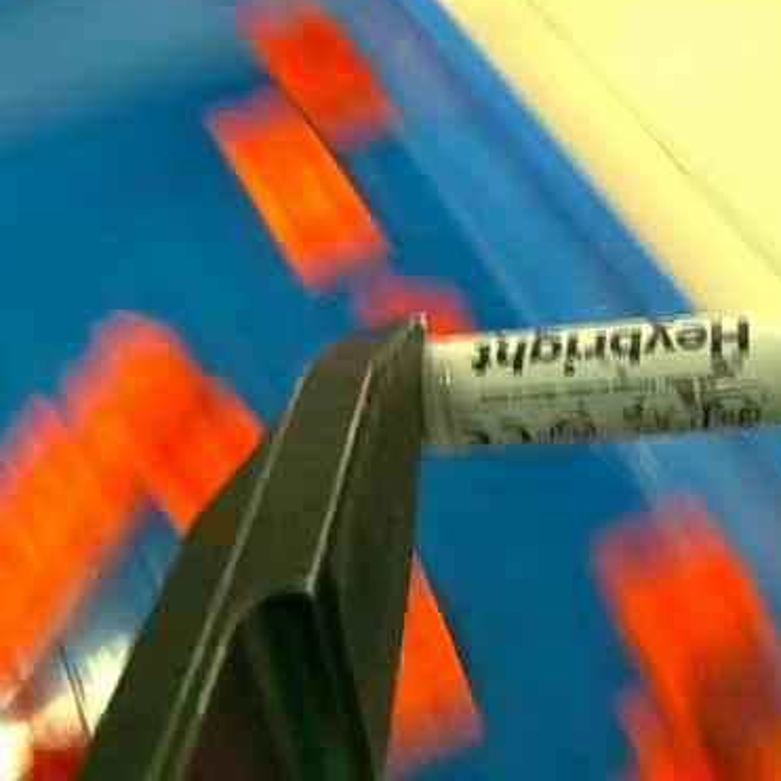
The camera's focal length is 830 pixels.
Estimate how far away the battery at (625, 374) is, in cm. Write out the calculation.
True span ≈ 1.3 cm
Edge pixels: (621, 321), (630, 434)
Apparent span = √((630 − 621)² + (434 − 321)²) = 113 px
Depth = focal length × true span / apparent span = 830 × 1.3 / 113 = 9.5 cm
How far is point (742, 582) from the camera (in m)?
0.19
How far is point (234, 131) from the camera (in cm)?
28.5
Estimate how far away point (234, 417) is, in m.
0.23
